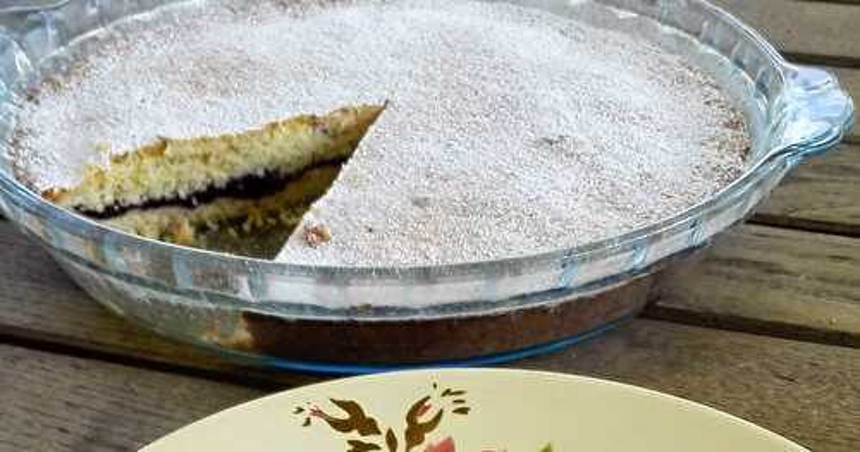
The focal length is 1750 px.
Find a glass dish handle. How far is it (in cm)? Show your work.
Pixel: (810, 112)
Opposite edges: (802, 158), (817, 67)
Apparent size = √((817 − 802)² + (158 − 67)²) = 92 px
Actual size ≈ 3.1 cm
Depth = focal length × actual size ÷ apparent size = 1750 × 3.1 ÷ 92 = 59.0 cm
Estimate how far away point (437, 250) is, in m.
0.555
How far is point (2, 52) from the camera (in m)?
0.661
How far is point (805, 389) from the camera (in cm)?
53.1
